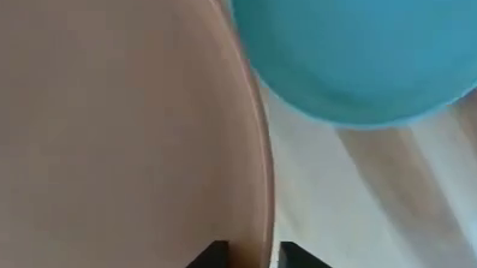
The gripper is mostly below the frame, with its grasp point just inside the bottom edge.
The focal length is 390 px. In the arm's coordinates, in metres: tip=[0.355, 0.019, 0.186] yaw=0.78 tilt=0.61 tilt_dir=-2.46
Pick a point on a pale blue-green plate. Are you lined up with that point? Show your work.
Pale blue-green plate: pixel (371, 45)
Spot straight below the gripper: (262, 257)
Offset right in the picture: about -0.027 m (measured parallel to the ground, though from here the point appears right of the landing spot)
Offset up in the picture: about 0.068 m
Picture right, in the arm's axes = (cos(yaw), sin(yaw)) = (cos(0.78), sin(0.78)) = (0.711, 0.703)
Picture up, in the arm's axes = (-sin(yaw), cos(yaw)) = (-0.703, 0.711)
Move = offset right * picture right + offset up * picture up = -0.027 * (0.711, 0.703) + 0.068 * (-0.703, 0.711) = (-0.067, 0.029) m
Target = tip + move = (0.355, 0.019) + (-0.067, 0.029) = (0.288, 0.048) m
Distance to move = sqrt((-0.067)^2 + 0.029^2) = 0.073 m
Lined up (within 0.02 m)? 0.073 >= 0.02, so no
